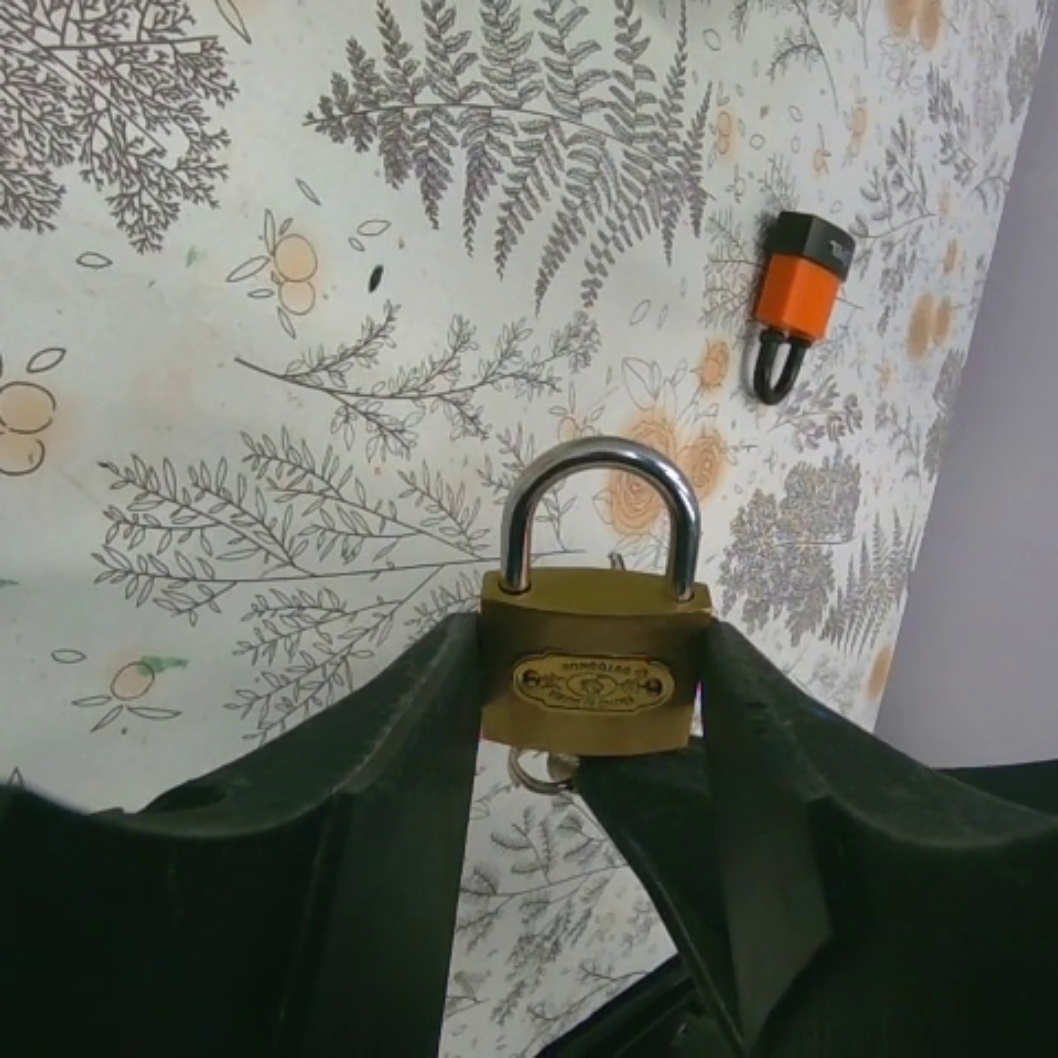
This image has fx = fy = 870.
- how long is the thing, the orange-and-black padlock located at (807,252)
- 0.070 m
